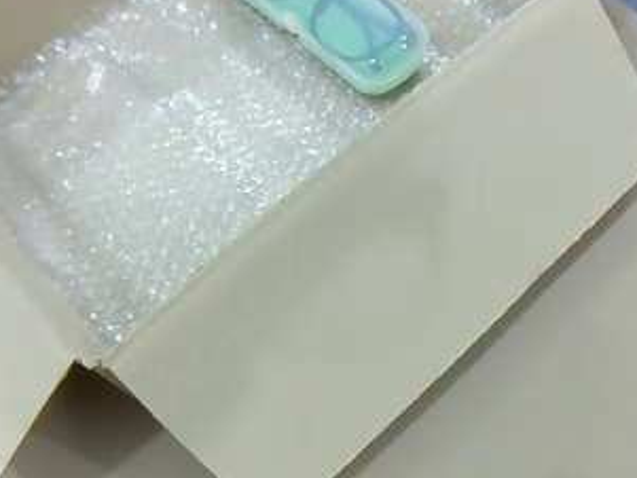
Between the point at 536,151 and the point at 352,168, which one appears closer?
the point at 352,168

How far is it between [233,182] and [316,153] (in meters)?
0.054

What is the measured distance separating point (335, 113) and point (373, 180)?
0.119m

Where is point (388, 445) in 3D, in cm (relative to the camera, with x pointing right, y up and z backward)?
(3.8, -11.5, -41.5)

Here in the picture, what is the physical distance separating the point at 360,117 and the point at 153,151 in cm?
13.4

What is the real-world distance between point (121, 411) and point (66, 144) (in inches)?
7.10

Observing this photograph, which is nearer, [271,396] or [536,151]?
[271,396]

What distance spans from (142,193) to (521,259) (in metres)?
0.234

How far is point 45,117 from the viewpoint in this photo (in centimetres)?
50.0

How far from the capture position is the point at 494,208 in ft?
1.332

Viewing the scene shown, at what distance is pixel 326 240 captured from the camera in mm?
373

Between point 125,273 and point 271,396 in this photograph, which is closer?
point 271,396

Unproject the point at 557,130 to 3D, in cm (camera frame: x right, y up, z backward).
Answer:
(13.4, 6.4, -41.7)

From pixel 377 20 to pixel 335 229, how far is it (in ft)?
0.574

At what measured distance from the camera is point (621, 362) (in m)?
0.424

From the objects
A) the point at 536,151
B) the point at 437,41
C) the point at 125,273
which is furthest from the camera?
the point at 437,41

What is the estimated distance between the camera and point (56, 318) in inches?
14.65

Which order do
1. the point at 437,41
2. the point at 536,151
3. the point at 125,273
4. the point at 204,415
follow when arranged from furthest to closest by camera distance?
the point at 437,41 → the point at 125,273 → the point at 536,151 → the point at 204,415

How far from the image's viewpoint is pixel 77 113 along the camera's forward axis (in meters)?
0.500

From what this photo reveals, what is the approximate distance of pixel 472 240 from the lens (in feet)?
1.325

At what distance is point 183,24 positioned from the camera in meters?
0.522

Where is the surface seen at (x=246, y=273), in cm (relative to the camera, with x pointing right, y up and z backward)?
(-3.4, -1.6, -36.0)

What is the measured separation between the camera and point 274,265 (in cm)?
36.5
